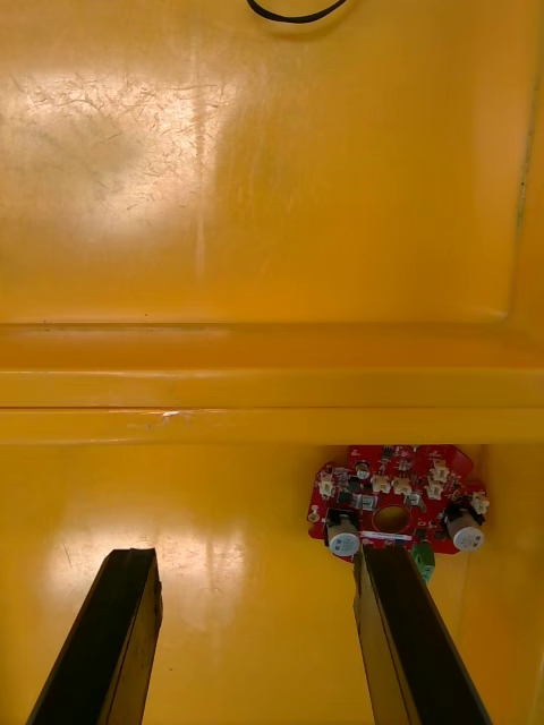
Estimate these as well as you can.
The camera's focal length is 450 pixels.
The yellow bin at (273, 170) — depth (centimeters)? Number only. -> 20.6
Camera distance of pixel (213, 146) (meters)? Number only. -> 0.204
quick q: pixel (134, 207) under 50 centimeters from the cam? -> Yes.
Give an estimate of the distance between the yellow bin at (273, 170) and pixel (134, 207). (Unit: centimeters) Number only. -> 6.8
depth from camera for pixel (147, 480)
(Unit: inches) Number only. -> 9.6
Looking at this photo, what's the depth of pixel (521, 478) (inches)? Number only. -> 8.3
